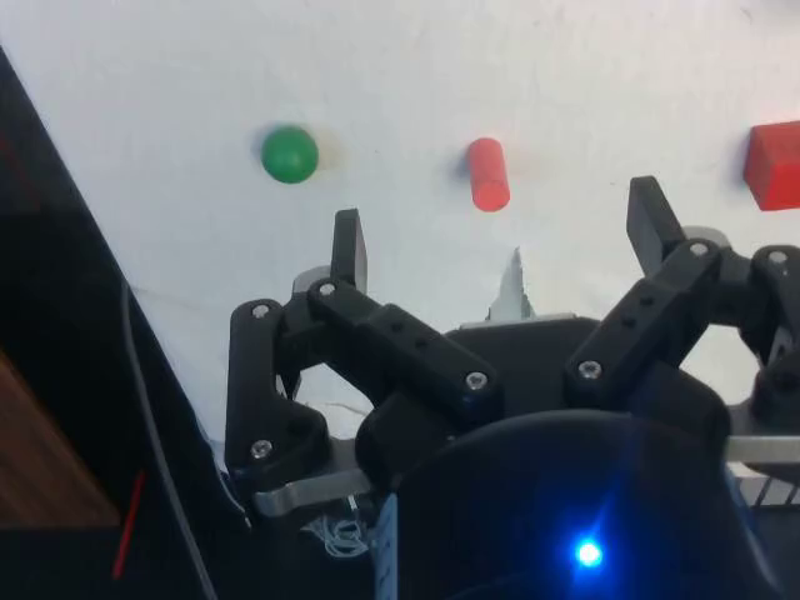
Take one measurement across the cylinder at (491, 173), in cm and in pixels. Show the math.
Actual span ≈ 2.7 cm
Endpoints: (471, 177), (505, 172)
Span in the image = √((505 − 471)² + (177 − 172)²) = 34 px
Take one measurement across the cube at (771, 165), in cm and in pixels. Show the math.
Actual span ≈ 6.7 cm
Endpoints: (771, 124), (771, 210)
Span in the image = 210 − 124 = 86 px
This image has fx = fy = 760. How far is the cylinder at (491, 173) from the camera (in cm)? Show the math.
Depth = focal length × actual span / span in the image = 760 × 2.7 / 34 = 60.4 cm
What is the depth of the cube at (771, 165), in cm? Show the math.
Depth = focal length × actual span / span in the image = 760 × 6.7 / 86 = 59.2 cm
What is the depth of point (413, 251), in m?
0.703
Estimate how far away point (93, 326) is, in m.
1.566
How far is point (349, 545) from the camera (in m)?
1.075
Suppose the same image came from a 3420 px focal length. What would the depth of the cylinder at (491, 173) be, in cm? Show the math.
Depth = focal length × actual span / span in the image = 3420 × 2.7 / 34 = 271.6 cm
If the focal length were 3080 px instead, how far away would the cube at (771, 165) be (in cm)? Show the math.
Depth = focal length × actual span / span in the image = 3080 × 6.7 / 86 = 240.0 cm
